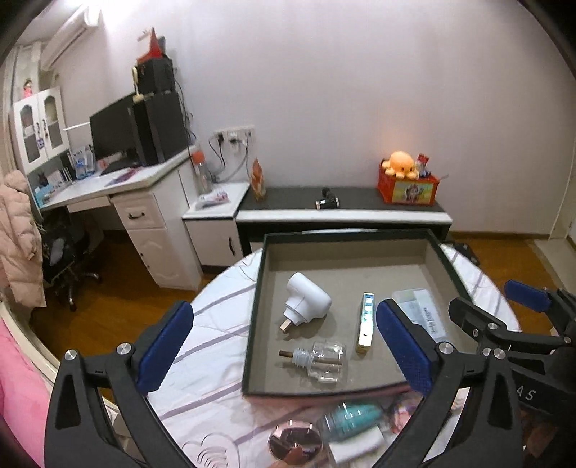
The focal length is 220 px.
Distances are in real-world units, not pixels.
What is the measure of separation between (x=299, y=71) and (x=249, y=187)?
745mm

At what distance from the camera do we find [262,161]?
1.265m

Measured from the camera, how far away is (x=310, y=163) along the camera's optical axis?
124.7cm

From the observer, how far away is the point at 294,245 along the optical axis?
34.7 centimetres

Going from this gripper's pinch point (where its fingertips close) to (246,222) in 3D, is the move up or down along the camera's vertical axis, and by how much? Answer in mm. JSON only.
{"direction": "up", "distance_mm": 108}

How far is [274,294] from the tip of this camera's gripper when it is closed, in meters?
0.190

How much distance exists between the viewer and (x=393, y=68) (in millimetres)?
837

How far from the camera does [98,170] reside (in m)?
1.301

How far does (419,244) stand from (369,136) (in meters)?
1.011

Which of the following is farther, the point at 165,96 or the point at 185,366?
the point at 165,96

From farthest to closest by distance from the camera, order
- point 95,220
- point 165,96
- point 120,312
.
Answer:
point 95,220 > point 120,312 > point 165,96

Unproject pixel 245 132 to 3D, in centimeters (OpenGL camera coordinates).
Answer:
(-21.5, 60.3, -116.6)

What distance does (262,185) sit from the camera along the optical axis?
1.194 m

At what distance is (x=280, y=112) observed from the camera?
3.559 ft

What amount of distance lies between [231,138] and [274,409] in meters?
1.292

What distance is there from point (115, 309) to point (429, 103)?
7.741ft

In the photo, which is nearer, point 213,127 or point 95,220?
point 213,127

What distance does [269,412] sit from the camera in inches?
7.15

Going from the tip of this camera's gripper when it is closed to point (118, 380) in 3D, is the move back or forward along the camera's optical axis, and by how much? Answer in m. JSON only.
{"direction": "back", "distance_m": 0.086}

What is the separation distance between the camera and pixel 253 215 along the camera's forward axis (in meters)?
1.101

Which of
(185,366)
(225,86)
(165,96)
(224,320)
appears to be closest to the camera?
(185,366)

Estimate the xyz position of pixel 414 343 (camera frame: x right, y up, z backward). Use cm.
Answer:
(5.2, -4.2, -6.8)

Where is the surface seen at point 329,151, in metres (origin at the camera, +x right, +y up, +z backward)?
(0.268, 0.495, -1.192)

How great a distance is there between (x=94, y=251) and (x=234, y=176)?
5.605 ft

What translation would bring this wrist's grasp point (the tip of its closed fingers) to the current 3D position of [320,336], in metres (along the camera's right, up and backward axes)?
(0.047, -0.088, -0.123)

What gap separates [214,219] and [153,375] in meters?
1.072

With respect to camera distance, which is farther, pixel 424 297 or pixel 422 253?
pixel 422 253
